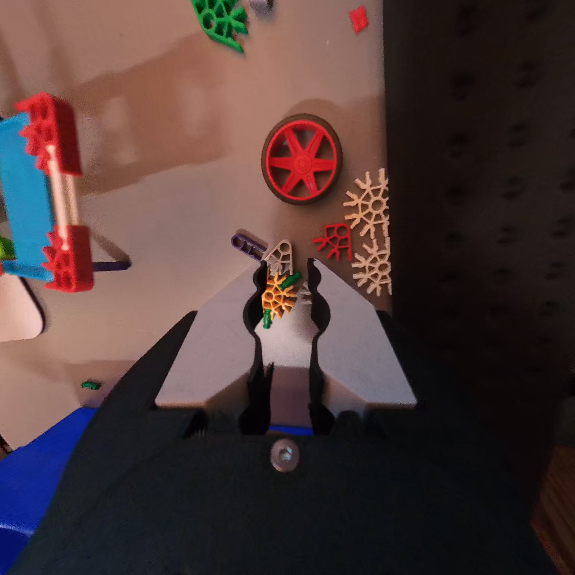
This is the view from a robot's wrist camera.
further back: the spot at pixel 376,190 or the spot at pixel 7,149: The spot at pixel 376,190
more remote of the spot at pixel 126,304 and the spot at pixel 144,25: The spot at pixel 126,304
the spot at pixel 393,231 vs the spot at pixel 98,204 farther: The spot at pixel 98,204
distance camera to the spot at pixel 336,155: 12.2 cm
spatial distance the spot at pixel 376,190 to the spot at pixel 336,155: 3.3 cm
